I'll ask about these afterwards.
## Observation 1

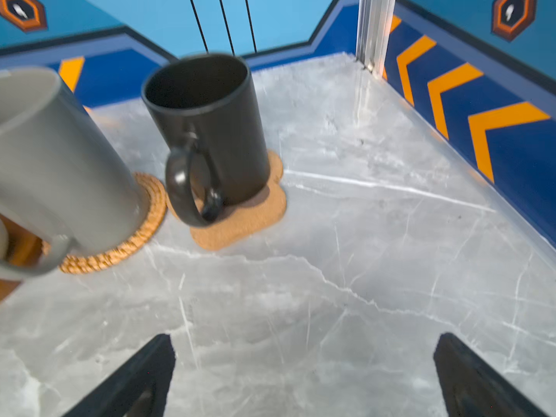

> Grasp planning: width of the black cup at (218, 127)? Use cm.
7.2
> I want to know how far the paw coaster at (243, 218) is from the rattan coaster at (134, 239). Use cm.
9.5
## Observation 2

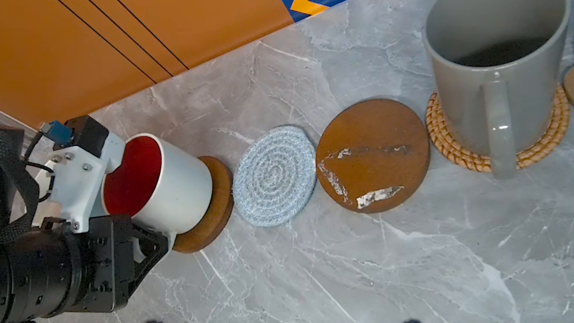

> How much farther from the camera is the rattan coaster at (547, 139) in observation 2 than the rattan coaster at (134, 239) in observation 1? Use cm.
5.3
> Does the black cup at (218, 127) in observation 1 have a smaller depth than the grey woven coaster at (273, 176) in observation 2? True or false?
True
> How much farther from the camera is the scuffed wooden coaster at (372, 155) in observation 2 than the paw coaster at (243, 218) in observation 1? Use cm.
10.3
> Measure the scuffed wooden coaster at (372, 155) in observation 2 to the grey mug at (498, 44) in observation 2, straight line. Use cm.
13.3
